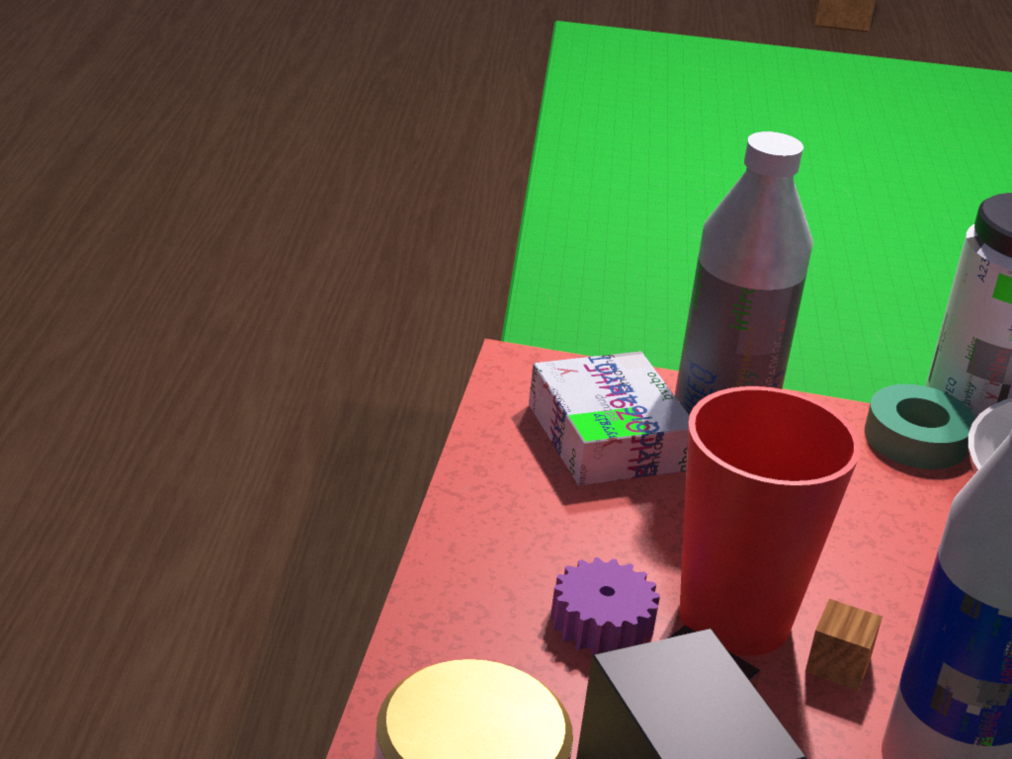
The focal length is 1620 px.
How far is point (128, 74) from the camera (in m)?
3.238
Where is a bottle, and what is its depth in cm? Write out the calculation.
Location: (748, 278)
Opposite edges: (696, 267), (804, 286)
Span in pixels = sqrt((804 - 696)**2 + (286 - 267)**2) = 110 px
Actual span ~ 6.1 cm
Distance from the camera = focal length * actual span / span in pixels = 1620 * 6.1 / 110 = 89.8 cm
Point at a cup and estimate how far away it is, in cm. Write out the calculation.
Location: (755, 518)
Opposite edges: (685, 491), (823, 546)
Span in pixels = sqrt((823 - 685)**2 + (546 - 491)**2) = 149 px
Actual span ~ 6.9 cm
Distance from the camera = focal length * actual span / span in pixels = 1620 * 6.9 / 149 = 75.0 cm
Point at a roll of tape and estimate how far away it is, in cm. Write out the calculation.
Location: (914, 440)
Opposite edges: (868, 414), (968, 438)
Span in pixels = sqrt((968 - 868)**2 + (438 - 414)**2) = 103 px
Actual span ~ 5.9 cm
Distance from the camera = focal length * actual span / span in pixels = 1620 * 5.9 / 103 = 92.8 cm
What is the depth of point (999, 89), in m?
1.483
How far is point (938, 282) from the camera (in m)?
1.155
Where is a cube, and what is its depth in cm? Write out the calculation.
Location: (843, 643)
Opposite edges: (831, 680), (855, 607)
Span in pixels = sqrt((855 - 831)**2 + (680 - 607)**2) = 77 px
Actual span ~ 3.7 cm
Distance from the camera = focal length * actual span / span in pixels = 1620 * 3.7 / 77 = 77.8 cm
